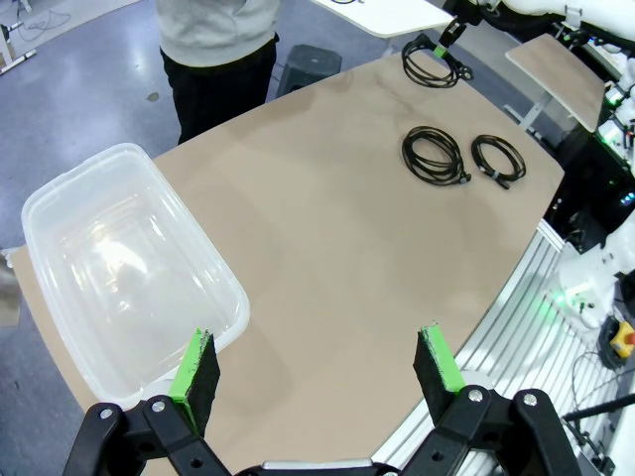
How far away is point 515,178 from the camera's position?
2.470 ft

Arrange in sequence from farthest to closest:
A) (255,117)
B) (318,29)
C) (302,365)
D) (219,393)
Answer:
(318,29), (255,117), (302,365), (219,393)

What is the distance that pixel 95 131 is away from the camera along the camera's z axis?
5.570 feet

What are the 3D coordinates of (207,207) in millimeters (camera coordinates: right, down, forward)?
(-179, -61, 574)

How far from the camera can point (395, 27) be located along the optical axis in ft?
3.52

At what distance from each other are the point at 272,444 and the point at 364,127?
63.0cm

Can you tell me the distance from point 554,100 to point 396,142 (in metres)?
3.24

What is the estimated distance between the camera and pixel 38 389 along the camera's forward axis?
1.06 metres

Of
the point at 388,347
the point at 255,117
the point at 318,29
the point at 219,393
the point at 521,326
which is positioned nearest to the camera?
the point at 219,393

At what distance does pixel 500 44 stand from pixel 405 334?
3.91 meters

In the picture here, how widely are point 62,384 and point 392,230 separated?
4.492ft

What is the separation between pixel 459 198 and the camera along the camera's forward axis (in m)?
0.70

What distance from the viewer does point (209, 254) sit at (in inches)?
16.32

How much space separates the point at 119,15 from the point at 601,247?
3.48 meters

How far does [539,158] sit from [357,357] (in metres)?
0.78

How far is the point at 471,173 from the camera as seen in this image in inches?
29.38

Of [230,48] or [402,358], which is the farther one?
[230,48]

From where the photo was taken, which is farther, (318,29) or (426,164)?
(318,29)

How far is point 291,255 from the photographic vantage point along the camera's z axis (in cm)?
56.2

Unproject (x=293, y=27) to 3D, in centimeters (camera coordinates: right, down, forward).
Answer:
(-17.5, -165.2, 238.5)

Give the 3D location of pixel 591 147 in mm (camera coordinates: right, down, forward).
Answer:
(1381, -490, 1379)

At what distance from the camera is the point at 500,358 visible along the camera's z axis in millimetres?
704
